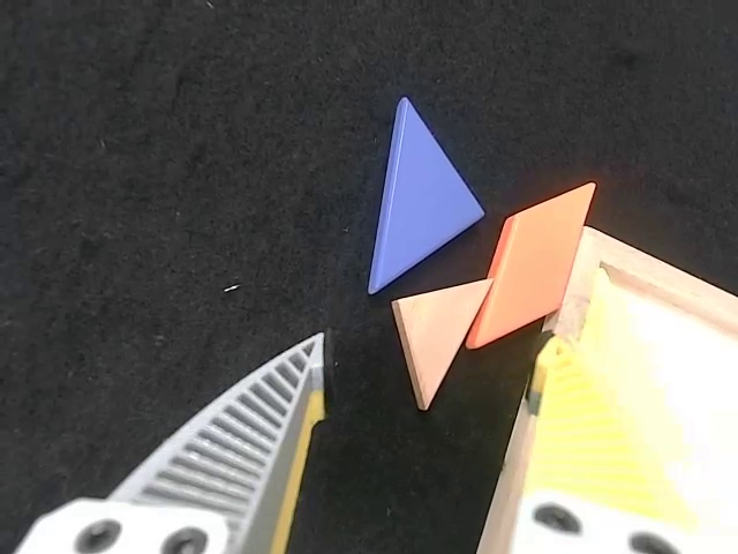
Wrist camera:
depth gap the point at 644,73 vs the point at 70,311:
58 millimetres
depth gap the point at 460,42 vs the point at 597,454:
99 millimetres
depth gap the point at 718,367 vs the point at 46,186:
39 millimetres
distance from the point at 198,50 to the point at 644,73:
168 millimetres
